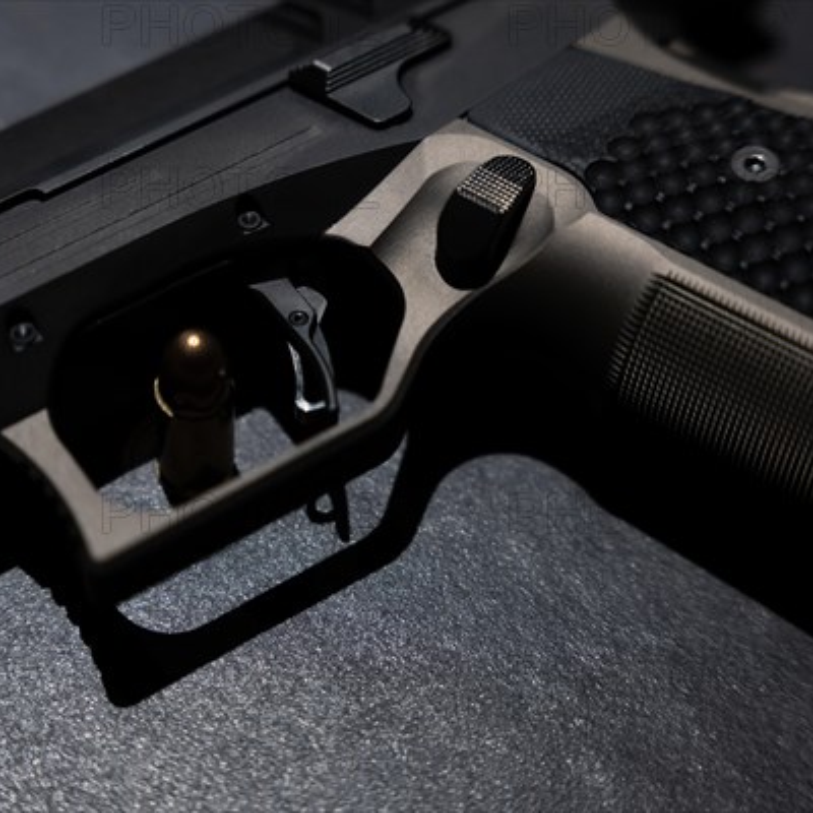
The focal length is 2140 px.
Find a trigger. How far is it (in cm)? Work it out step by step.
Position in the image: (305, 352)
Edges: (285, 279), (324, 427)
Span in pixels = sqrt((324 - 285)^2 + (427 - 279)^2) = 153 px
Physical span ≈ 2.3 cm
Depth = focal length * physical span / span in pixels = 2140 * 2.3 / 153 = 32.2 cm
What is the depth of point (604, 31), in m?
0.337
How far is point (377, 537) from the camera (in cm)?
33.6
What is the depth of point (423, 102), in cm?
33.0
